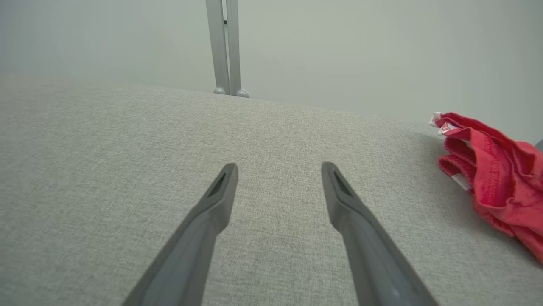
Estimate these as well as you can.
Relative to the camera, point column 114, row 66 sits at a depth of 0.650 m.
Relative to the camera, point column 440, row 97 sits at a depth of 0.556 m.
Measured from the camera, point column 387, row 48 is 0.503 m away.
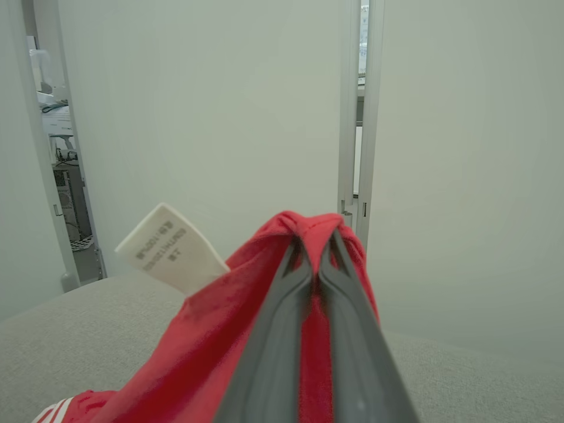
Relative to the camera, point column 67, row 382 sits at a depth of 0.349 m.
Relative to the camera, point column 430, row 375 sits at a depth of 0.352 m.
Measured from the camera, point column 286, row 167 is 0.748 m away.
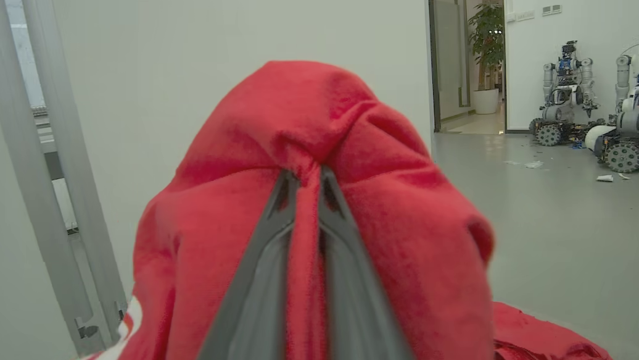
Relative to the camera, point column 21, row 307 sits at a depth of 0.371 m.
Relative to the camera, point column 528, row 276 sits at a depth of 1.267 m.
Measured from the camera, point column 52, row 62 is 0.356 m away.
